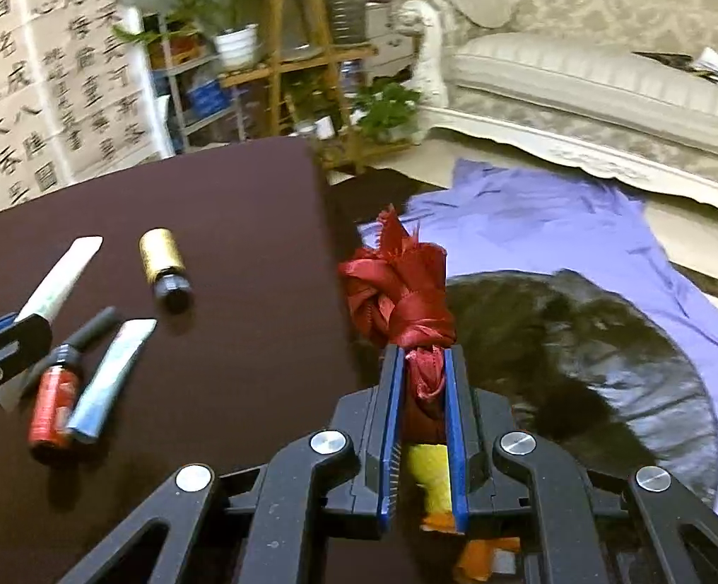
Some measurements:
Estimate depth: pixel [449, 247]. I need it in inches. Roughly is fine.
Approx. 49 in.

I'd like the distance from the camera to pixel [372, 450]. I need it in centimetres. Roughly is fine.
Approx. 8 cm.

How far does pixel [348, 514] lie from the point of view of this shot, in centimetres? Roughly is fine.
Approx. 7 cm.

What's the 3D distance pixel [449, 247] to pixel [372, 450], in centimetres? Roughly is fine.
Approx. 121 cm.

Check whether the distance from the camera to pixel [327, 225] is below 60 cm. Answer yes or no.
Yes.

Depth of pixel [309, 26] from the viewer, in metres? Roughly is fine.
Approx. 1.34 m.

